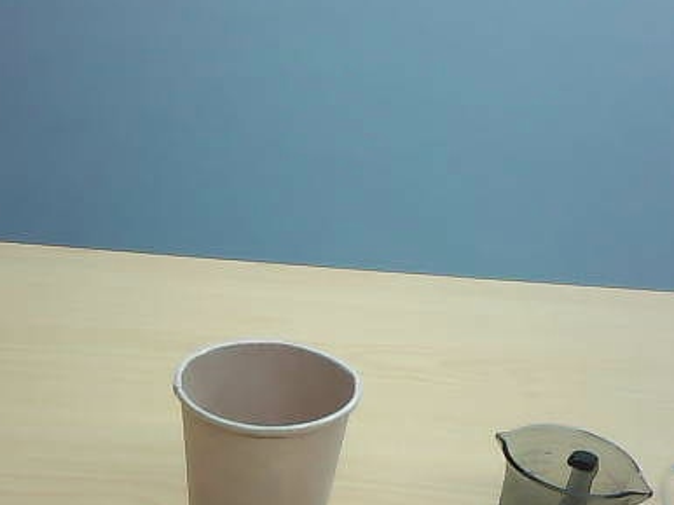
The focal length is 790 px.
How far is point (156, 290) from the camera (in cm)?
63.6
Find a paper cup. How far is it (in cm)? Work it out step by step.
Pixel: (266, 404)
Edges: (185, 449), (328, 490)
Apparent span = √((328 − 185)² + (490 − 449)²) = 149 px
True span ≈ 5.9 cm
Distance = focal length × true span / apparent span = 790 × 5.9 / 149 = 31.3 cm
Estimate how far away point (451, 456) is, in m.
0.46
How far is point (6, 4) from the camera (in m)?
0.62
